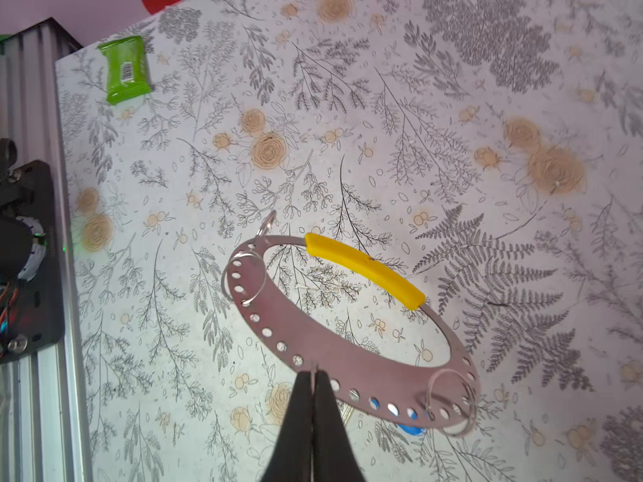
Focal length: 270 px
The green packet located at [125, 68] appears at a camera distance of 0.310 meters.
The spot at [28, 358] is farther from the camera than the spot at [479, 443] by 0.054 meters.
The Euclidean distance from the spot at [479, 443] to the green packet located at [125, 68] measures 0.494 meters.
Relative to the camera, the spot at [339, 300] sits at a depth of 0.240 meters.
Along the camera's viewing axis, the spot at [560, 98] is 0.256 meters out.
In this image, the depth of the spot at [203, 236] is roughly 0.268 meters.
